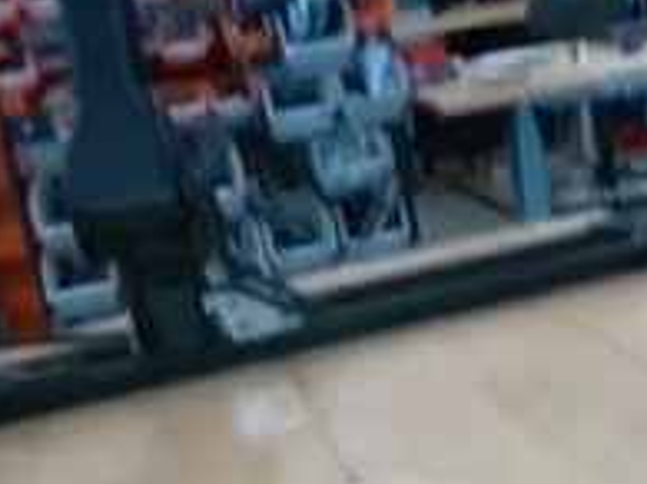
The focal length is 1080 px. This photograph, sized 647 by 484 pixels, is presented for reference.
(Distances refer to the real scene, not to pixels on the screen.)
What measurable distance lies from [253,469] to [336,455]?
44mm

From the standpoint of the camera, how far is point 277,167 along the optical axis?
7.464ft

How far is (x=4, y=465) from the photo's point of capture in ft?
1.993

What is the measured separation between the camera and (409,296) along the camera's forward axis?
0.731 meters

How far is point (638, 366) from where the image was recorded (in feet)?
1.919

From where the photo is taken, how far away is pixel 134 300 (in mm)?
698

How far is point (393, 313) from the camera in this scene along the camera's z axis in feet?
2.356

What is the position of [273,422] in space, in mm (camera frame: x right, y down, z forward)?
(-28, 103, 603)

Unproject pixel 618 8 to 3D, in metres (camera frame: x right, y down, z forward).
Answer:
(0.889, -0.694, 3.289)

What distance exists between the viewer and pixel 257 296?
75.7 cm

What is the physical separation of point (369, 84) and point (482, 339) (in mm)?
1602

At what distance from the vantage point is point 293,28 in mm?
2174

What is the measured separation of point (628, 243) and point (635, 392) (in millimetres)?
223

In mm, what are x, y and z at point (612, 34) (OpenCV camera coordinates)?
(725, -513, 2738)

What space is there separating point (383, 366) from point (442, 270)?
0.148 meters

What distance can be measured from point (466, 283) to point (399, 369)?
0.114 m

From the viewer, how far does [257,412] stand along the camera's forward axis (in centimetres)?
61.8
